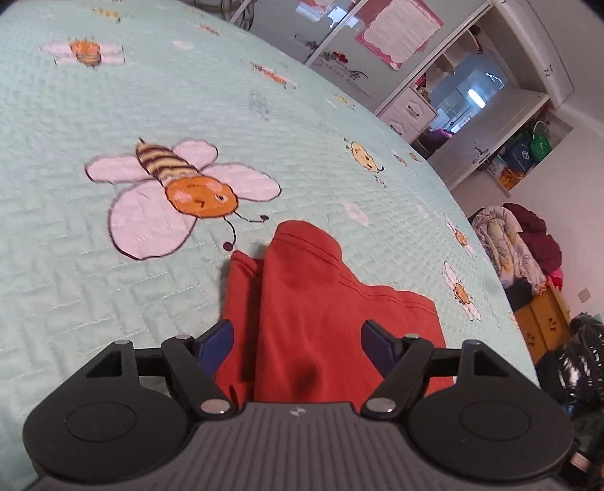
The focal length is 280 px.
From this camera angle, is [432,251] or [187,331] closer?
[187,331]

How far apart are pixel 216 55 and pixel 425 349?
2.168ft

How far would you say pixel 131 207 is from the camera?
175 mm

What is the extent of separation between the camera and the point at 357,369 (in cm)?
18.5

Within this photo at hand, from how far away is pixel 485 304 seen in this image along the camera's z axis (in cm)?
58.6

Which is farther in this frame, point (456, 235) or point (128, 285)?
point (456, 235)

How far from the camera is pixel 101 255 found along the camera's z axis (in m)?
0.142

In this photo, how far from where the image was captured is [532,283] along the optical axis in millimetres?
1114

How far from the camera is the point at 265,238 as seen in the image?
9.52 inches

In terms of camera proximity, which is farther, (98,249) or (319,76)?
(319,76)

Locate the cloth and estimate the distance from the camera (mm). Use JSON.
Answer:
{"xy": [325, 314], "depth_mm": 201}

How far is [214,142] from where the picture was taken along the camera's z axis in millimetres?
284

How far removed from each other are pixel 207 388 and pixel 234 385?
8.3 cm

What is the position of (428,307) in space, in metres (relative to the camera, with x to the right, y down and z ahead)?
(0.154, 0.060, 0.299)

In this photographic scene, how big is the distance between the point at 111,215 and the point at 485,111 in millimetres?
3372

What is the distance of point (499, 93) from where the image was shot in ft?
6.905

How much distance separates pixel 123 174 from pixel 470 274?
75.6 centimetres

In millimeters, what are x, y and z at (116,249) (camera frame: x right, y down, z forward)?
(-114, -5, 152)
